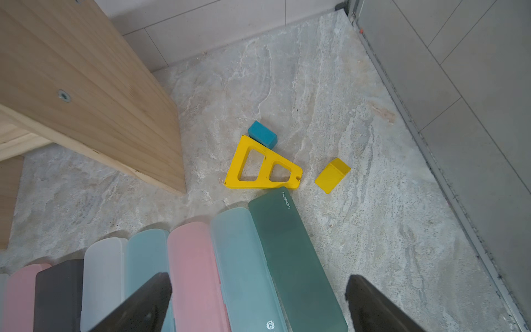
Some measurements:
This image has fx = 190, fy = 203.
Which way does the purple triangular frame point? The triangular frame is yellow, not purple.
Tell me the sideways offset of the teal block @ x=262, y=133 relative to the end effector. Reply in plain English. 0.2 inches to the right, approximately.
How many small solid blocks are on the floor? There are two small solid blocks on the floor.
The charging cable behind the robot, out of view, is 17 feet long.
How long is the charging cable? 17 feet
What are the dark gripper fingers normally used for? Grasping and holding objects
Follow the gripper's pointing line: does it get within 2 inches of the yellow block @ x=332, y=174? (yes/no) no
